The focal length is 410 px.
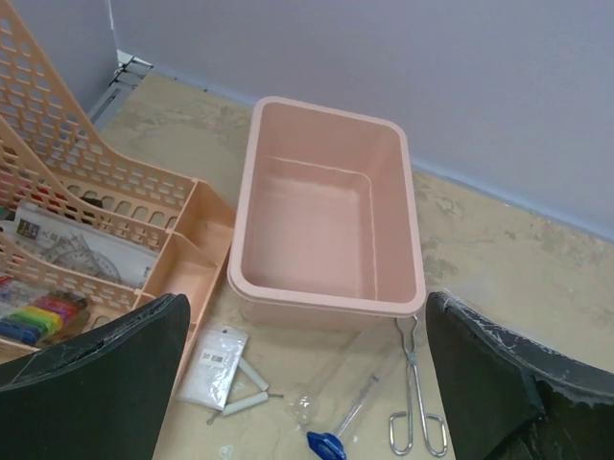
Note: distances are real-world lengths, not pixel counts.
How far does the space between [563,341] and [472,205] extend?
0.883ft

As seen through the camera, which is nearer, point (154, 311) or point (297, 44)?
point (154, 311)

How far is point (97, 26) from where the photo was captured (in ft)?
2.187

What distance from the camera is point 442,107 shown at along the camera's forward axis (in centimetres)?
66.3

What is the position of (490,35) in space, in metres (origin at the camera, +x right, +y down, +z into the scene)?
(0.254, -0.269, 0.557)

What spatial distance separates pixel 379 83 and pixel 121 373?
0.641 m

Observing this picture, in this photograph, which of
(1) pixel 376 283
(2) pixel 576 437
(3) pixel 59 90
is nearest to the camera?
(2) pixel 576 437

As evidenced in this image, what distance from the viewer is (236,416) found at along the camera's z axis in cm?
47.7

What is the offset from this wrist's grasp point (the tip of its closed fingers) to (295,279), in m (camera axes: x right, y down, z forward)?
(-0.015, 0.043, 0.434)

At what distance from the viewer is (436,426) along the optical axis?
51.8cm

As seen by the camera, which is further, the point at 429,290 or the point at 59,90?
the point at 429,290

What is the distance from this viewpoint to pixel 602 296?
69.3cm

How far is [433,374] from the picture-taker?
55.4cm

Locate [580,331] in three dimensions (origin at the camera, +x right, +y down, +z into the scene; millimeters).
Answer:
(448, 165, 645)

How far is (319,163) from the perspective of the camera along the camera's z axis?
64.9cm

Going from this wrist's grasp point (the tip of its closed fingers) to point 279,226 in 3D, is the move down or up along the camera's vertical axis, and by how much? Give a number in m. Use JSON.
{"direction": "up", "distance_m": 0.031}

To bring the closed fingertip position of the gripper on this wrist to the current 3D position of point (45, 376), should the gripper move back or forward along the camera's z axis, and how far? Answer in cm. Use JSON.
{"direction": "back", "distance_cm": 7.1}

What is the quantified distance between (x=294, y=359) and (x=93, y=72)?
0.567 metres

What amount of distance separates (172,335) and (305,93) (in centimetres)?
63.8

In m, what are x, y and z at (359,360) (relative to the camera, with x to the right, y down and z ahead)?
(0.070, 0.174, 0.542)

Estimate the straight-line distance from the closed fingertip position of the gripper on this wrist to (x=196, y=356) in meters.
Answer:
0.391

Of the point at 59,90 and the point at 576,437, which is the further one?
the point at 59,90

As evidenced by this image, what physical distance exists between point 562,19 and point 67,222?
0.673 meters

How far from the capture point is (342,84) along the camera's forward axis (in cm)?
67.9

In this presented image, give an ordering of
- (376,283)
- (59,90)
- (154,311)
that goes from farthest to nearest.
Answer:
1. (376,283)
2. (59,90)
3. (154,311)

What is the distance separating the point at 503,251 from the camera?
697mm

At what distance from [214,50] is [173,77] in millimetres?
104
